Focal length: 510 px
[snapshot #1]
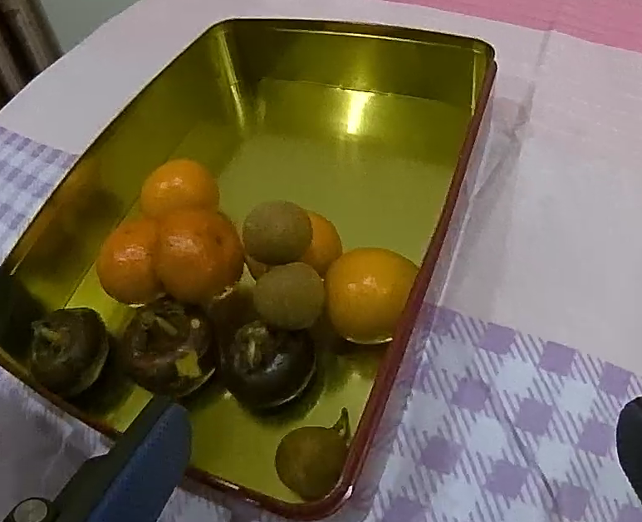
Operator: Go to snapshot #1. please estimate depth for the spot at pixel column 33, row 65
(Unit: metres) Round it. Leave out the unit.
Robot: 0.98
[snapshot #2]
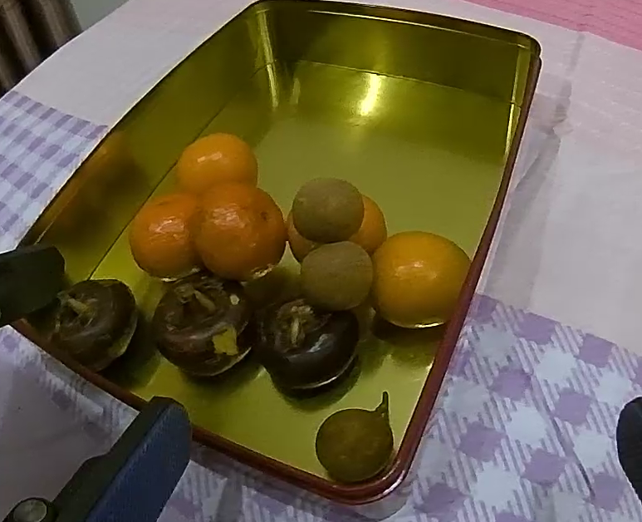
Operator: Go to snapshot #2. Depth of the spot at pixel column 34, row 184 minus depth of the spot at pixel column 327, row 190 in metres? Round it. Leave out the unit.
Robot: 0.11
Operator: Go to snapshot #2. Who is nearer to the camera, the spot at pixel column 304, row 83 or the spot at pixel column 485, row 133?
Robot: spot at pixel column 485, row 133
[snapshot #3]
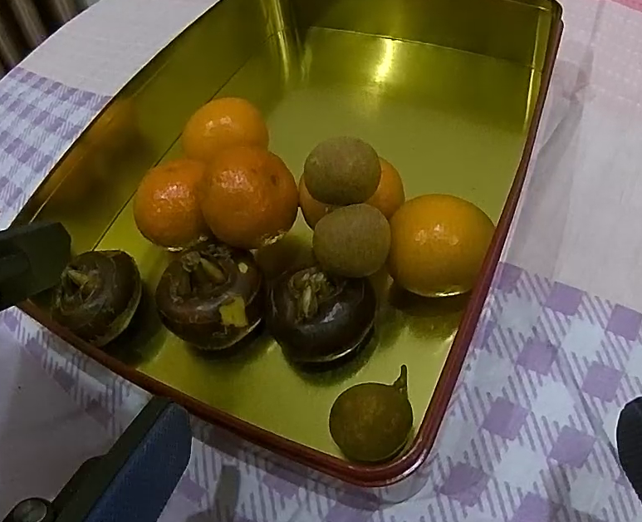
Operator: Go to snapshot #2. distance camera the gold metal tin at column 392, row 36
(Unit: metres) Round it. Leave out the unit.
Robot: 0.27
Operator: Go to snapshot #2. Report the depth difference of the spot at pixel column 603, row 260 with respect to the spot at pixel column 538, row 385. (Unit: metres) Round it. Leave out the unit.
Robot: 0.03
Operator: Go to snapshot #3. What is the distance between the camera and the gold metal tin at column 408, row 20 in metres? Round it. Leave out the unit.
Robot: 0.27
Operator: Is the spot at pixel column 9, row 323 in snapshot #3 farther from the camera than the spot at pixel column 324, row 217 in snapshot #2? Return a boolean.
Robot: true
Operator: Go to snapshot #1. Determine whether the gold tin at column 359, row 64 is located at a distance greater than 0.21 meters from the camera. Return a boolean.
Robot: true
